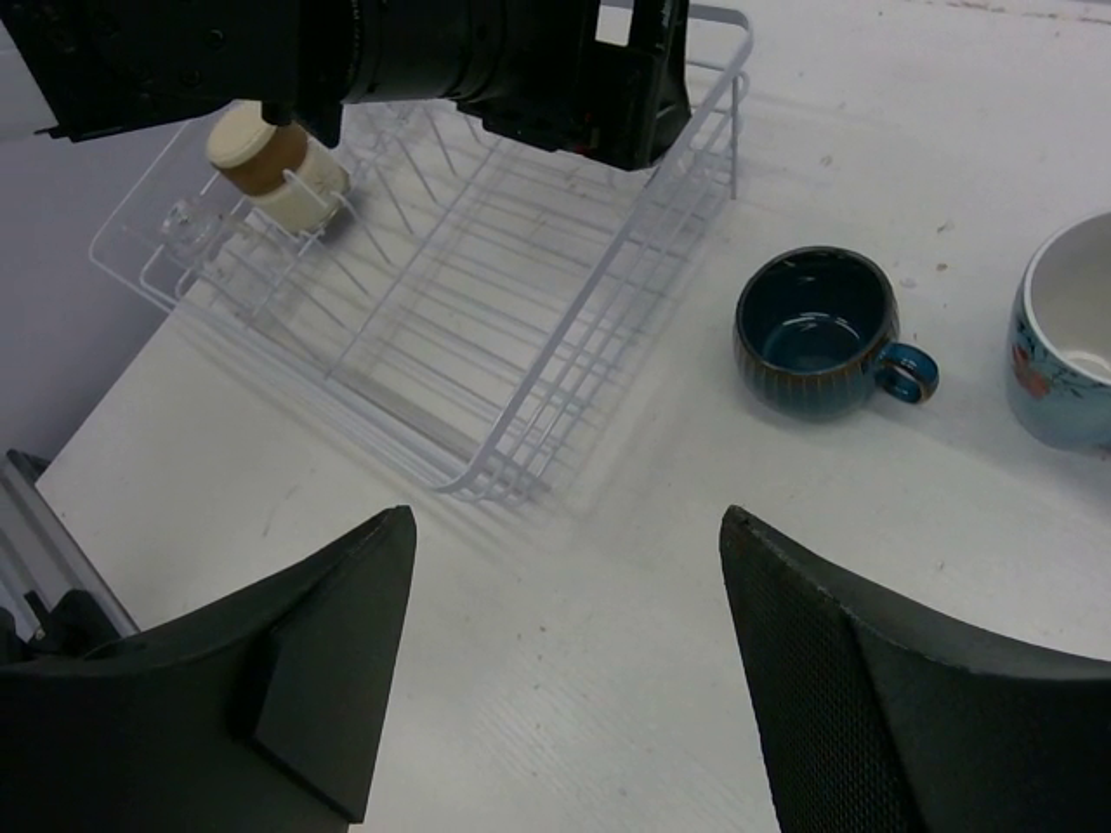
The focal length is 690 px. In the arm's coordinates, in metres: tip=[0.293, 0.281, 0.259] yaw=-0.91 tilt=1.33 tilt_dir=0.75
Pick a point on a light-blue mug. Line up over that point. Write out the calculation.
Light-blue mug: at (1047, 368)
Spot straight below the gripper: (731, 646)
Error right in the image ≈ 0.147 m
Error up in the image ≈ 0.087 m
Image right, in the arm's axes = (cos(yaw), sin(yaw)) = (cos(-0.91), sin(-0.91)) = (0.614, -0.790)
Image up, in the arm's axes = (-sin(yaw), cos(yaw)) = (0.790, 0.614)
Move = error right * image right + error up * image up = 0.147 * (0.614, -0.790) + 0.087 * (0.790, 0.614) = (0.159, -0.063) m
Target = tip + move = (0.293, 0.281) + (0.159, -0.063) = (0.452, 0.218) m
Length of the move = sqrt(0.159^2 + (-0.063)^2) = 0.171 m
Lined up already (within 0.02 m)? 0.171 >= 0.02, so no
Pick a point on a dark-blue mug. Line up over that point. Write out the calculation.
Dark-blue mug: at (816, 330)
Spot straight below the gripper: (731, 646)
Error right in the image ≈ 0.067 m
Error up in the image ≈ 0.171 m
Image right, in the arm's axes = (cos(yaw), sin(yaw)) = (cos(-0.91), sin(-0.91)) = (0.614, -0.790)
Image up, in the arm's axes = (-sin(yaw), cos(yaw)) = (0.790, 0.614)
Move = error right * image right + error up * image up = 0.067 * (0.614, -0.790) + 0.171 * (0.790, 0.614) = (0.176, 0.052) m
Target = tip + move = (0.293, 0.281) + (0.176, 0.052) = (0.469, 0.333) m
Length of the move = sqrt(0.176^2 + 0.052^2) = 0.184 m
Lined up already (within 0.02 m)? 0.184 >= 0.02, so no
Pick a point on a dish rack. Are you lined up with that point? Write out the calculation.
Dish rack: at (464, 316)
Spot straight below the gripper: (731, 646)
Error right in the image ≈ -0.167 m
Error up in the image ≈ 0.236 m
Image right, in the arm's axes = (cos(yaw), sin(yaw)) = (cos(-0.91), sin(-0.91)) = (0.614, -0.790)
Image up, in the arm's axes = (-sin(yaw), cos(yaw)) = (0.790, 0.614)
Move = error right * image right + error up * image up = -0.167 * (0.614, -0.790) + 0.236 * (0.790, 0.614) = (0.084, 0.277) m
Target = tip + move = (0.293, 0.281) + (0.084, 0.277) = (0.377, 0.558) m
Length of the move = sqrt(0.084^2 + 0.277^2) = 0.289 m
Lined up (within 0.02 m)? 0.289 >= 0.02, so no
